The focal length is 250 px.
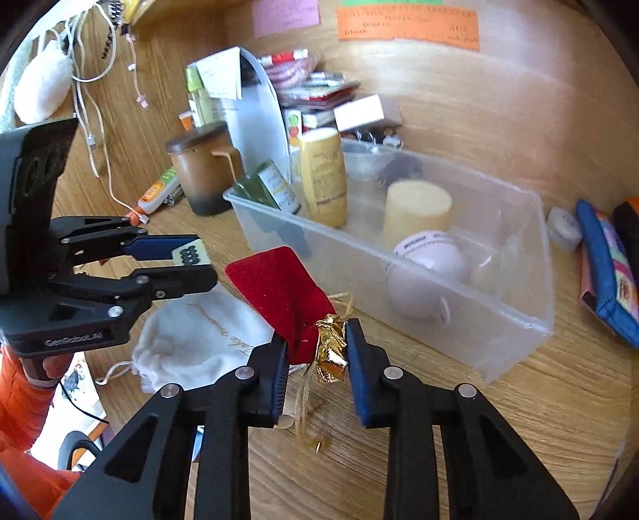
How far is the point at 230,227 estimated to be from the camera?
0.295m

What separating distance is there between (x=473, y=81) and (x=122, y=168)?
555 millimetres

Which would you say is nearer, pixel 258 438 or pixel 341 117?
pixel 258 438

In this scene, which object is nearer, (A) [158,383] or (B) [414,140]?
(A) [158,383]

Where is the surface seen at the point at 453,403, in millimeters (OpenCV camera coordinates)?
(44, 44, 61)

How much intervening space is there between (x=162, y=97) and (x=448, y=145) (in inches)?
19.20

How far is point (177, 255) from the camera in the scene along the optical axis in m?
0.149

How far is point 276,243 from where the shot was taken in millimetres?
203

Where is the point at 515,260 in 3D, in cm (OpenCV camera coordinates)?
(20.0, -0.6, 18.6)

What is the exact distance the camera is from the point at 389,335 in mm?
175

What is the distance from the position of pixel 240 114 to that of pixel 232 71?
112 mm

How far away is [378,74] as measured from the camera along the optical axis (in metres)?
0.274

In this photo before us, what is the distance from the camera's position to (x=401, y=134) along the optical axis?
1.061 ft

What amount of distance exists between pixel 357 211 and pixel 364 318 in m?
0.145

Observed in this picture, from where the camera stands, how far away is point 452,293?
0.366 ft

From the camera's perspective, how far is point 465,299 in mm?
108

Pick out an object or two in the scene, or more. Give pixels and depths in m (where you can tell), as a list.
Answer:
- clear plastic box (499, 332)
- gold foil bow (332, 352): 0.102 m
- red velvet pouch (280, 288): 0.115 m

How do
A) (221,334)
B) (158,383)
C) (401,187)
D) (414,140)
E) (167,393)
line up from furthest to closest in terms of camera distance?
1. (414,140)
2. (401,187)
3. (221,334)
4. (158,383)
5. (167,393)
